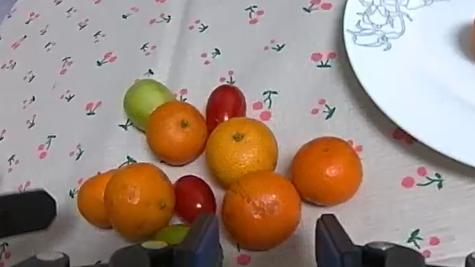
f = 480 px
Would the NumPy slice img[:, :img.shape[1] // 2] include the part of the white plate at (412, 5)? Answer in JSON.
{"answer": "no"}
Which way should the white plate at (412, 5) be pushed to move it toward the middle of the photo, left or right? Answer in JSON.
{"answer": "left"}
